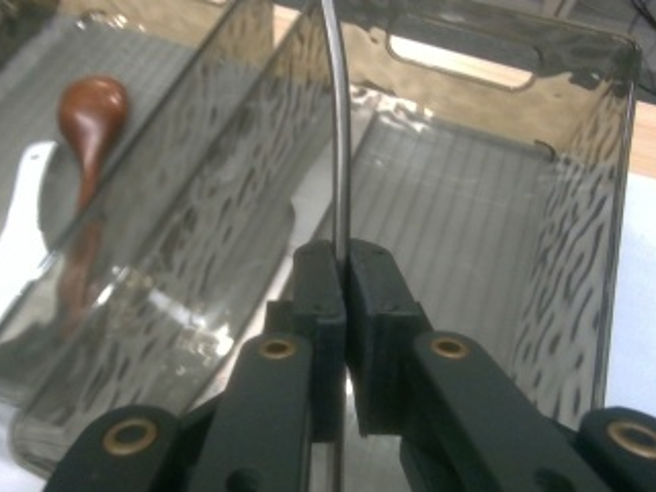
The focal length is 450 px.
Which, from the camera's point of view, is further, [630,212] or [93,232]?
[630,212]

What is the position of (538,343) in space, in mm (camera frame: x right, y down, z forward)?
(87, 41, 191)

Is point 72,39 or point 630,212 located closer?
point 630,212

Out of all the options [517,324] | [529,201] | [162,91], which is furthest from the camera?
[162,91]

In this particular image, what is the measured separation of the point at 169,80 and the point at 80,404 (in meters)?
0.22

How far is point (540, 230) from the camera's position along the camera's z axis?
0.817ft

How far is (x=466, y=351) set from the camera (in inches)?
2.79

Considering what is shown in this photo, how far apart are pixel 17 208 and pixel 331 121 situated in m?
0.18

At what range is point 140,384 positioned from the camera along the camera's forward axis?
17.6 centimetres

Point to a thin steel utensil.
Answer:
(337, 124)

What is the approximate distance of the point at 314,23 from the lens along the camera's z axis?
0.23 metres

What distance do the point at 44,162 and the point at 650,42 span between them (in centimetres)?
161.2

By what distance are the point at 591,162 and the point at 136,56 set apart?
0.28m

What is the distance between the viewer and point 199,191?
17.1 cm

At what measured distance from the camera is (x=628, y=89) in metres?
0.20

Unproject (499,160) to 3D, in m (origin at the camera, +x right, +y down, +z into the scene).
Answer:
(0.102, -0.051, 0.273)

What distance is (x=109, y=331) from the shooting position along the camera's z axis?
5.60 inches

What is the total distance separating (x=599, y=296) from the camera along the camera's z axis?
0.15m
